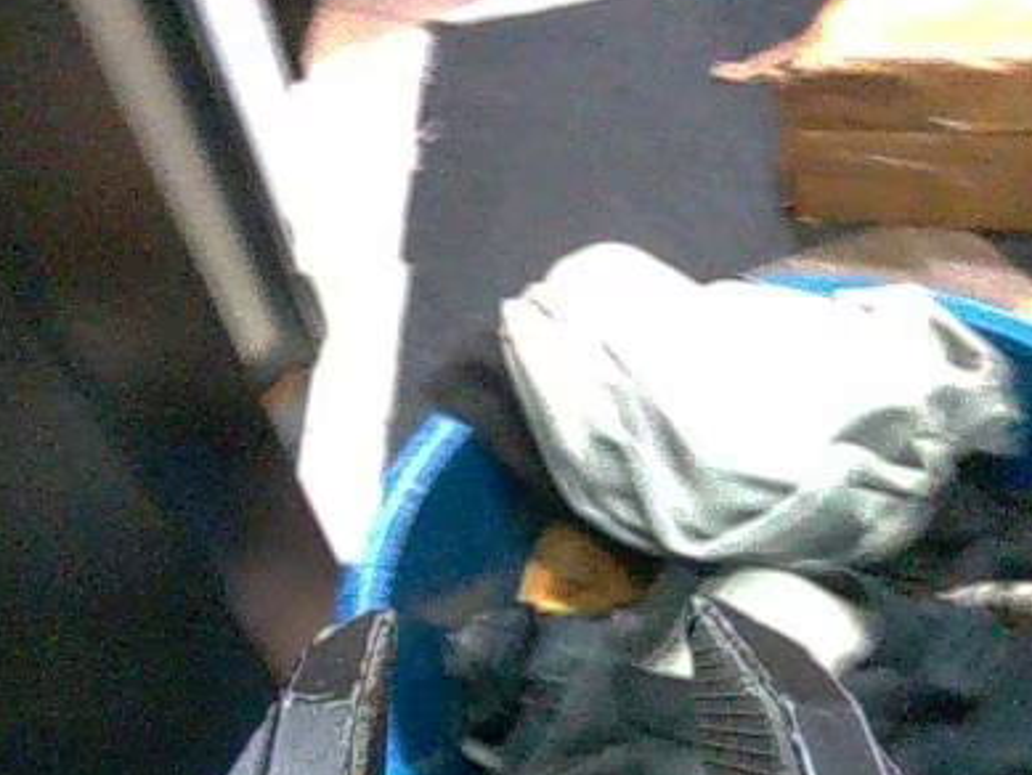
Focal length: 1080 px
Prompt: How long would the pale garment be if I held it up to a ruler? Use metres. Just the number.
Response: 0.195

Prompt: Along the viewing direction, how far away is the pale garment? Use metres. Just the number.
Response: 0.379

